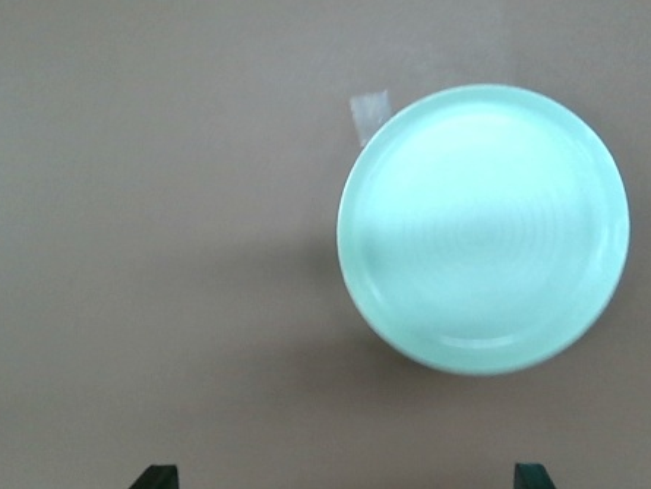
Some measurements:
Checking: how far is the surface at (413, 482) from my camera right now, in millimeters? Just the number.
400
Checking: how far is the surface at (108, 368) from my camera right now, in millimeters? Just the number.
414
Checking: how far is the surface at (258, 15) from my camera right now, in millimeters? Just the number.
358
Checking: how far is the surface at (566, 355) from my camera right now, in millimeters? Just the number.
370
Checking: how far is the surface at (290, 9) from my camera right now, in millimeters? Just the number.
355
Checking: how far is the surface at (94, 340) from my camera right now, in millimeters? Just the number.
412
